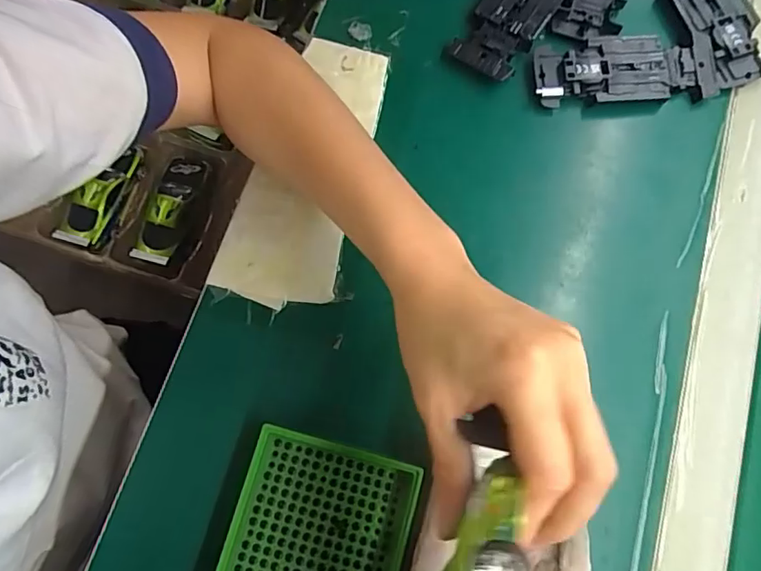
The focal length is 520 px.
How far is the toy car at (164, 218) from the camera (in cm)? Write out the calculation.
Endpoints: (193, 161), (145, 261)
True size ≈ 12.0 cm
Apparent size = √((193 − 145)² + (261 − 161)²) = 111 px
Distance from the camera = focal length × true size ÷ apparent size = 520 × 12.0 ÷ 111 = 56.2 cm
